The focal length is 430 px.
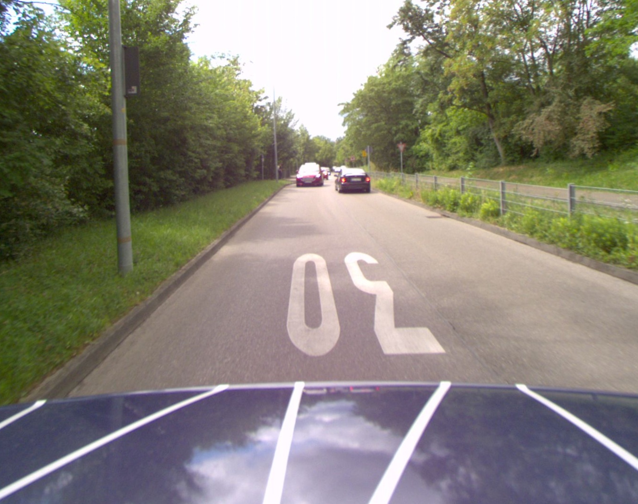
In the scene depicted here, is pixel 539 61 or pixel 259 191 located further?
pixel 539 61

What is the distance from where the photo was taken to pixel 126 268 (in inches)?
215

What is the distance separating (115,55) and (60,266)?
328 centimetres

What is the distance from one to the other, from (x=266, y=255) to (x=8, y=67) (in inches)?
196

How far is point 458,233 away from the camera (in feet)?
33.3

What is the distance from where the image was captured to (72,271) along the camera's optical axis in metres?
5.81

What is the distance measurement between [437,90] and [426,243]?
21.1m

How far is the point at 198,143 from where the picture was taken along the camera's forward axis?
14190mm

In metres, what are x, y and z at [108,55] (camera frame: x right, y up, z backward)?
(-2.57, 2.36, -4.77)

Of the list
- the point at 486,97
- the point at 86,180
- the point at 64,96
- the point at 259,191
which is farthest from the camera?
the point at 486,97

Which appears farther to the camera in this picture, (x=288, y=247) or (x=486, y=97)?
(x=486, y=97)

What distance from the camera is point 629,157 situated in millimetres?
18645

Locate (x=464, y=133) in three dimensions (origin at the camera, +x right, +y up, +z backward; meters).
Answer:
(10.50, 8.58, -30.67)

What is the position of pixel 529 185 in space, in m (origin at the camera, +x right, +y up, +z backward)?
(10.02, 3.26, -20.89)

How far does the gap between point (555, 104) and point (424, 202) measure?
9672 mm

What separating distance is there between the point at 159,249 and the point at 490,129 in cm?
2653

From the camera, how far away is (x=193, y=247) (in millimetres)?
7762

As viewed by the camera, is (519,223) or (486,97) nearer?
(519,223)

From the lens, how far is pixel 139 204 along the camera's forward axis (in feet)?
44.6

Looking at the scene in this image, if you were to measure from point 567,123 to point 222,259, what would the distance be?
17753 millimetres

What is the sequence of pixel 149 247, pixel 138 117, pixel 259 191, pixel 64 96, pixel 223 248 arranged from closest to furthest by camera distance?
pixel 64 96, pixel 149 247, pixel 223 248, pixel 138 117, pixel 259 191

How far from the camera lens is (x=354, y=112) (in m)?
44.2

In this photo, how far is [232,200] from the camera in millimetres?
15739
